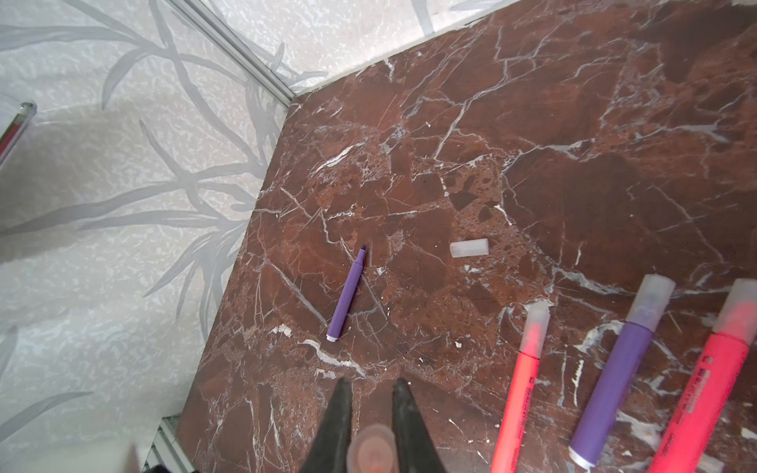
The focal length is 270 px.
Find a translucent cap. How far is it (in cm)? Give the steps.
Location: (534, 332)
Endpoints: (527, 354), (540, 299)
Span in the image = √((540 - 527)² + (354 - 299)²) = 57 px
Real span ≈ 4.7 cm
Distance from the camera = focal length × real span / span in the image = 270 × 4.7 / 57 = 22.3 cm
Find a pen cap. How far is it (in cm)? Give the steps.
Location: (655, 289)
Endpoints: (640, 325), (661, 276)
Span in the image = √((661 - 640)² + (325 - 276)²) = 53 px
Real span ≈ 3.6 cm
Distance from the camera = focal length × real span / span in the image = 270 × 3.6 / 53 = 18.3 cm
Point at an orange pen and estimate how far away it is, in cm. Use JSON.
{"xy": [526, 365], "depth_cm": 21.5}
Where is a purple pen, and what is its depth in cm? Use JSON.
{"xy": [340, 314], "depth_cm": 34.4}
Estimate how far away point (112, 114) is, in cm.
45.5
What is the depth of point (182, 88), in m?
0.531
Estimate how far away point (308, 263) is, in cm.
42.8
